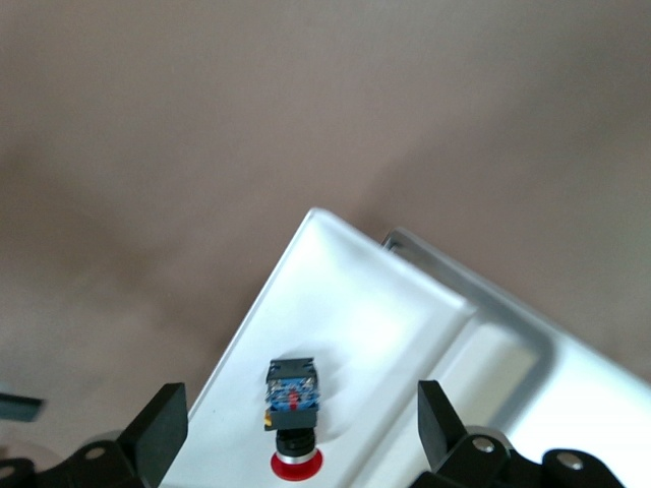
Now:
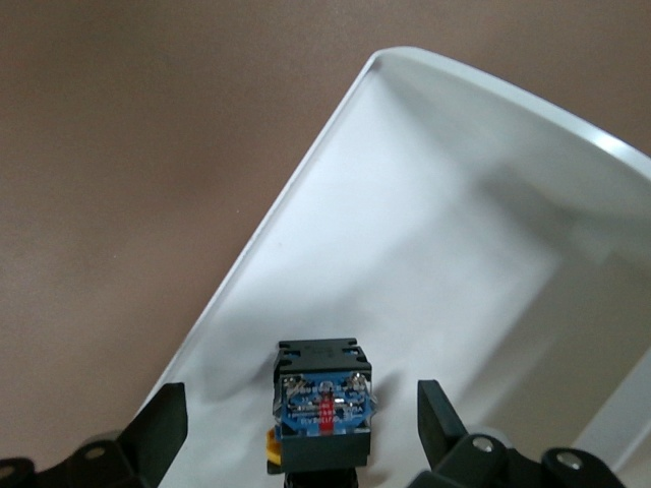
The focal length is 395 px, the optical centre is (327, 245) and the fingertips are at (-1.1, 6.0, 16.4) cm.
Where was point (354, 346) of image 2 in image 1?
[310, 362]
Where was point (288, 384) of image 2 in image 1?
[272, 385]
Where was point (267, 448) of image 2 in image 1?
[264, 418]
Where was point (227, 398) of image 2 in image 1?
[245, 391]
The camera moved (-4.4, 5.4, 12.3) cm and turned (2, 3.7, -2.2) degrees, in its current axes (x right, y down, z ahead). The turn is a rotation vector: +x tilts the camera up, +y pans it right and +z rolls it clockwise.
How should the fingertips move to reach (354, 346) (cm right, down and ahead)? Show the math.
Match in image 1: (310, 362)
Lens distortion: small
With the camera's turn undone = (310, 362) rotated by (-2, -3.7, 2.2) degrees = (279, 377)
Disparity in x = 279 - 354 = -75 px
Pixels from centre = 279 - 327 = -48 px
Depth = (focal length × move right - pixels from centre × move ahead) / disparity = (395 × (-4.4) - (-48) × 12.3) / (-75) = (-1738 - (-590.4)) / (-75) = -1147.6 / (-75) = 15.3 cm
Right of the camera = (x - centre x) × depth / focal length = (354 - 327) × 15.3 / 395 = 1.0 cm
Down from the camera = (y - centre y) × depth / focal length = (346 - 245) × 15.3 / 395 = 3.9 cm
From the fingertips = (right, down, depth) - fingertips = (1.0, 3.9, 15.3) - (-1.1, 6.0, 16.4) = (2.1, -2.1, -1.1) cm
Between the fingers? no
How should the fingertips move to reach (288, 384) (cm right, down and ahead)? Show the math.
Match in image 1: (272, 385)
Lens distortion: small
With the camera's turn undone = (272, 385) rotated by (-2, -3.7, 2.2) degrees = (239, 400)
Disparity in x = 239 - 288 = -49 px
Pixels from centre = 239 - 327 = -88 px
Depth = (focal length × move right - pixels from centre × move ahead) / disparity = (395 × (-4.4) - (-88) × 12.3) / (-49) = (-1738 - (-1082.4)) / (-49) = -655.6 / (-49) = 13.4 cm
Right of the camera = (x - centre x) × depth / focal length = (288 - 327) × 13.4 / 395 = -1.3 cm
Down from the camera = (y - centre y) × depth / focal length = (384 - 245) × 13.4 / 395 = 4.7 cm
From the fingertips = (right, down, depth) - fingertips = (-1.3, 4.7, 13.4) - (-1.1, 6.0, 16.4) = (-0.2, -1.3, -3.0) cm
Between the fingers? maybe
